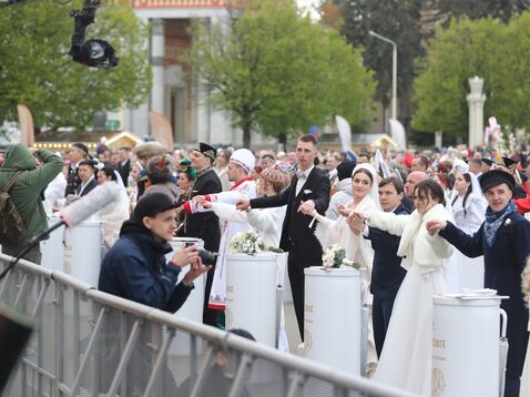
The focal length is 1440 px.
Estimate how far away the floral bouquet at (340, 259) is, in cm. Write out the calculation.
Edge pixels: (322, 263), (361, 264)
Real size ≈ 31.6 cm
Size in pixels = √((361 - 322)² + (264 - 263)²) = 39 px
Depth = focal length · real size / size in pixels = 1440 · 31.6 / 39 = 1166.8 cm
